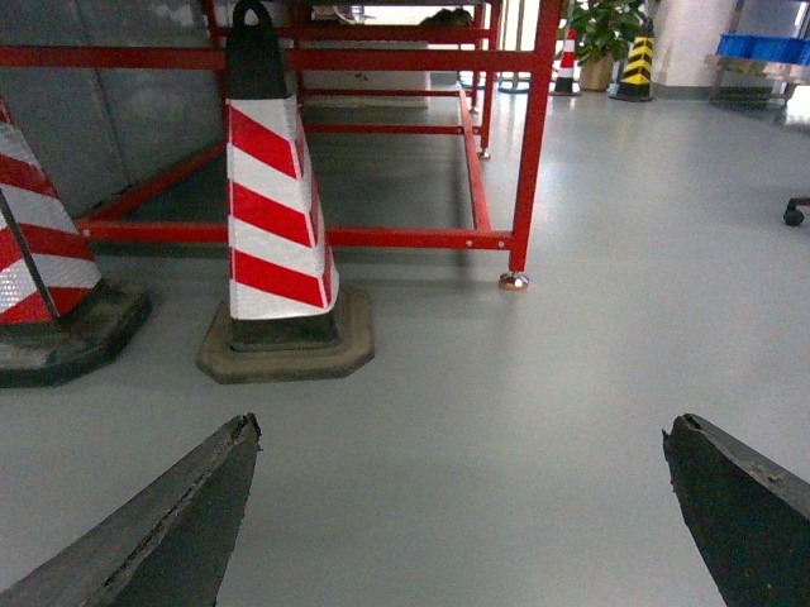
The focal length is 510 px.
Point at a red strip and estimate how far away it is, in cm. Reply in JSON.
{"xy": [248, 135], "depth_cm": 88.5}
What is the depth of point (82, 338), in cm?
102.7
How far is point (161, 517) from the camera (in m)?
0.07
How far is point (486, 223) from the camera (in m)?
1.38
